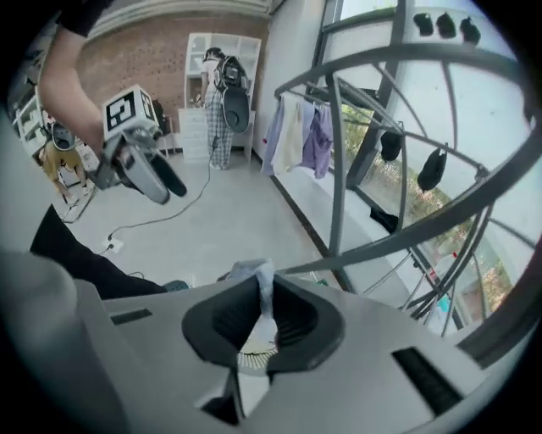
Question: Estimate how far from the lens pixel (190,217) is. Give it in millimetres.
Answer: 927 mm

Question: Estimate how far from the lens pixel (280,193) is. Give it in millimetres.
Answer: 1370 mm

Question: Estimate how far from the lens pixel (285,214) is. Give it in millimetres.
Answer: 1141 mm

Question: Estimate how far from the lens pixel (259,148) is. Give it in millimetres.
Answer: 1907 mm

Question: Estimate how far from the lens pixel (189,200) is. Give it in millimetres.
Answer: 1067 mm

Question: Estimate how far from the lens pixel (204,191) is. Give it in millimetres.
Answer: 1186 mm

